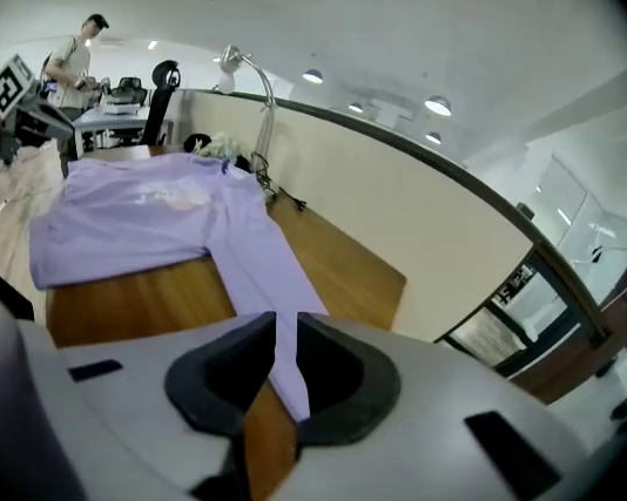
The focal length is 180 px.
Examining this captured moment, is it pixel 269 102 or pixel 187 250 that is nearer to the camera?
pixel 187 250

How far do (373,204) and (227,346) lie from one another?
0.432 meters

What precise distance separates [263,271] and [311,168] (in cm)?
35.1

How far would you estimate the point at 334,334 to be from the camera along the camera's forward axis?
0.083m

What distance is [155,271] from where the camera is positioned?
0.196 metres

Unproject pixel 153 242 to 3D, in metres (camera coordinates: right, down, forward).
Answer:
(-0.246, -0.006, 0.209)

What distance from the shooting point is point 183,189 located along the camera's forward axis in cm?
35.0

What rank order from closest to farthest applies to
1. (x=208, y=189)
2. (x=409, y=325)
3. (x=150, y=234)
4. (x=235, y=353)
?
(x=235, y=353), (x=150, y=234), (x=208, y=189), (x=409, y=325)

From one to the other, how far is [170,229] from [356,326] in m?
0.308

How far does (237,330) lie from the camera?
78mm

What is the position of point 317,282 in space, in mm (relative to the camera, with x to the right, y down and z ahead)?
(8, 56, 316)

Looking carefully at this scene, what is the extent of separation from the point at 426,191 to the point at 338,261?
24.8 centimetres

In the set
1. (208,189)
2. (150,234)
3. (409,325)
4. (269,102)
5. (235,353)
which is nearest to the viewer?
(235,353)

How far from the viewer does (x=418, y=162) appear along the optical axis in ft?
1.105

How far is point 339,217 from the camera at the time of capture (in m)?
0.485

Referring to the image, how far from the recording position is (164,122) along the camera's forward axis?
93.1 centimetres

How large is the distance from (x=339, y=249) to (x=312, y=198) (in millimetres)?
185

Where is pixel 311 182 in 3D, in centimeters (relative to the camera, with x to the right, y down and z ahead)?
(-0.2, -19.8, 49.3)

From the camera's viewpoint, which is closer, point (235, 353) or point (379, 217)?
point (235, 353)

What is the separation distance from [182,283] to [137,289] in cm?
6.3

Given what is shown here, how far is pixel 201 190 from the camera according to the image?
370mm

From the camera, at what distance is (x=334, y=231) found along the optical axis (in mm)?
476

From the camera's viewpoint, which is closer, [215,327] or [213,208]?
[215,327]
